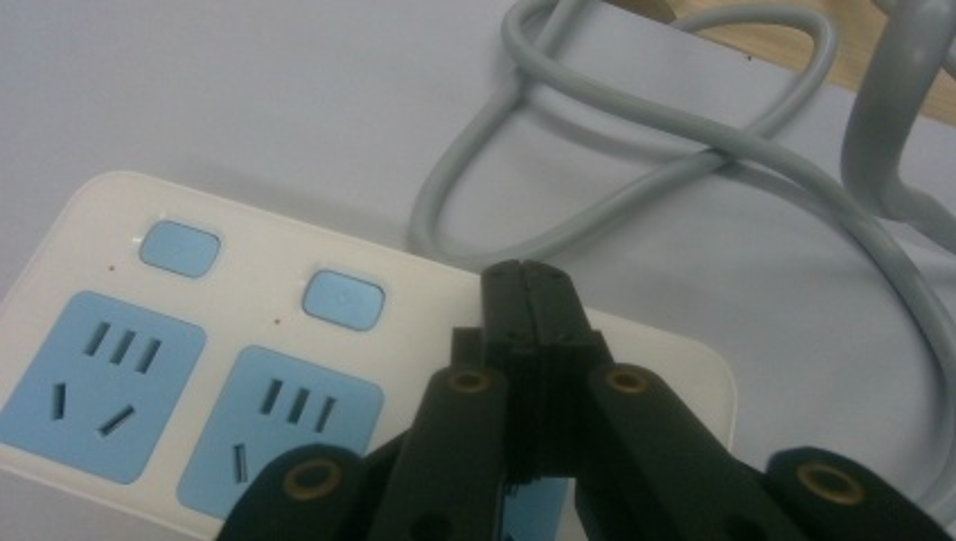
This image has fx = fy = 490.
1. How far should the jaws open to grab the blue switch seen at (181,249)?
That'd be about 0.4 in.
